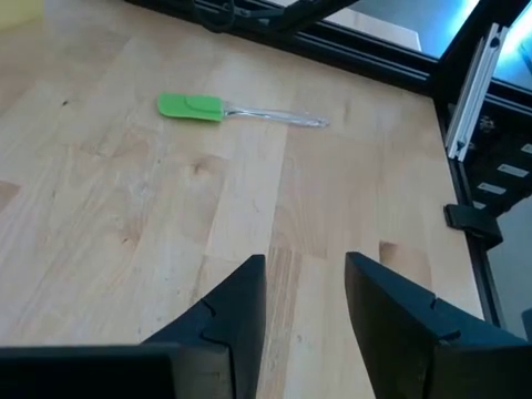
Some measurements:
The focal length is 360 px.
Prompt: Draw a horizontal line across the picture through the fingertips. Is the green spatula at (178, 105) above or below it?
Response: above

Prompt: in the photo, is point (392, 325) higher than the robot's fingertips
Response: no

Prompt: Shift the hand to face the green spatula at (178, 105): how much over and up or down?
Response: left 0.096 m, up 0.026 m

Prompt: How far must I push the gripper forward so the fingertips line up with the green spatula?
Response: 0.255 m

